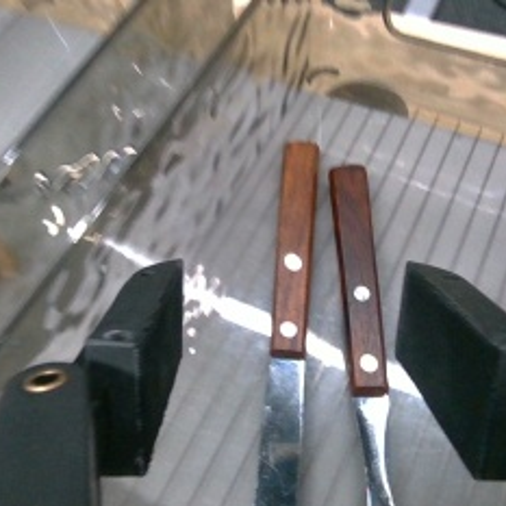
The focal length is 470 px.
Input: How wide is the brown wooden handle at (365,357), so I know how far to open the claw? Answer in inches. Digits only.
Output: 0.5
Input: what length is the brown wooden handle at (365,357)
Answer in inches. Digits only.
Output: 3.7
